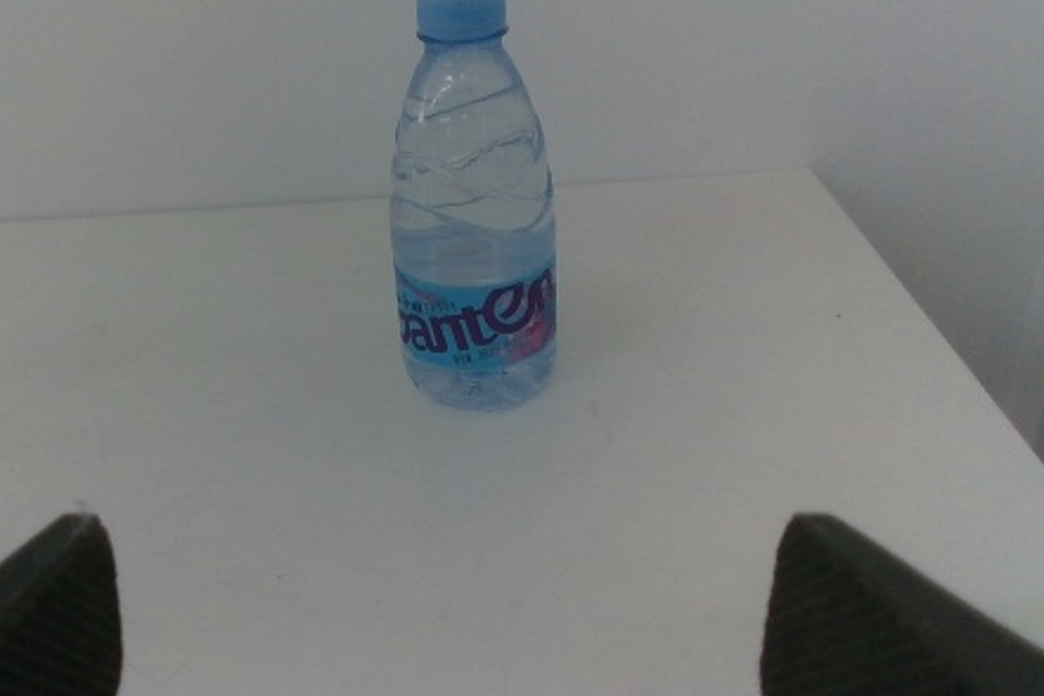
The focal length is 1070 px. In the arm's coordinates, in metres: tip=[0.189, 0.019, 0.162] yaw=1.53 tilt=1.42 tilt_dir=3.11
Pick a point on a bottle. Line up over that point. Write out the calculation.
Bottle: pixel (472, 190)
Going straight down, the gripper lands: below the picture
Gap right in the picture ≈ 0.020 m
Gap up in the picture ≈ 0.275 m
Picture right, in the arm's axes = (cos(yaw), sin(yaw)) = (cos(1.53), sin(1.53)) = (0.041, 0.999)
Picture up, in the arm's axes = (-sin(yaw), cos(yaw)) = (-0.999, 0.041)
Move = gap right × picture right + gap up × picture up = 0.020 × (0.041, 0.999) + 0.275 × (-0.999, 0.041) = (-0.274, 0.031) m
Target = tip + move = (0.189, 0.019) + (-0.274, 0.031) = (-0.085, 0.050) m
Length of the move = √((-0.274)² + 0.031²) = 0.276 m
Lined up before the move (within 0.02 m)? 0.276 ≥ 0.02, so no
